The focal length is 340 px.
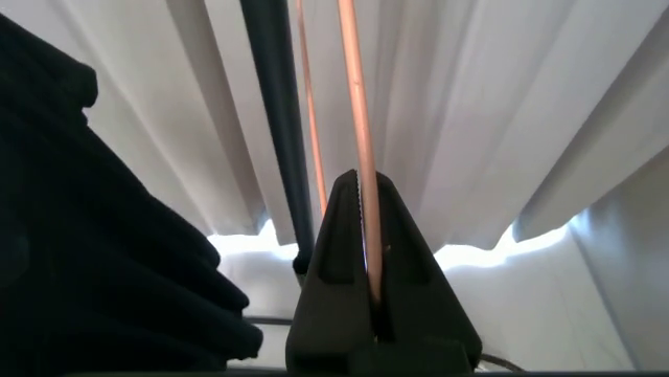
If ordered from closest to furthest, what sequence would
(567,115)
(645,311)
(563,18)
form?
(563,18), (567,115), (645,311)

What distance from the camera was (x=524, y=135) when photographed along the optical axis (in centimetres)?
73.4

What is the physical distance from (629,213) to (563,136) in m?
0.508

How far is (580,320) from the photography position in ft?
3.589

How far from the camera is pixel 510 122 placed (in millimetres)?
697

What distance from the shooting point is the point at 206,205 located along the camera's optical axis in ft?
3.386

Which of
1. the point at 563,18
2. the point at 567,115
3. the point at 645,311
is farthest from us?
the point at 645,311

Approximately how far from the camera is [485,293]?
113.5 cm

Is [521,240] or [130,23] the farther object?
[521,240]

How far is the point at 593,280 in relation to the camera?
1.160 metres

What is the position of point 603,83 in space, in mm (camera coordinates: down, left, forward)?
(-198, -508, 630)

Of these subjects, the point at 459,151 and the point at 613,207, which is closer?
the point at 459,151

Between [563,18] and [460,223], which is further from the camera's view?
[460,223]

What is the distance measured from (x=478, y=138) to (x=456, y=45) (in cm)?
25.2

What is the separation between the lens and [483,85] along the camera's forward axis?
61.8cm

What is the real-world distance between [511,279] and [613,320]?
32.7 centimetres

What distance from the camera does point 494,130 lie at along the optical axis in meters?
0.717

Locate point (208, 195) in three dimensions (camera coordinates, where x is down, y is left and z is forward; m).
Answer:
(0.020, 0.364, 0.986)

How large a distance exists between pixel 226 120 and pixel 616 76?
780mm

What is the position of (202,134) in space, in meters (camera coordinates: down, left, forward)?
(-0.124, 0.301, 0.776)

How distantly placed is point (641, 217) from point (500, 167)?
0.539m

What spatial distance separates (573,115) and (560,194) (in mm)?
363

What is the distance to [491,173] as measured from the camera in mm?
844
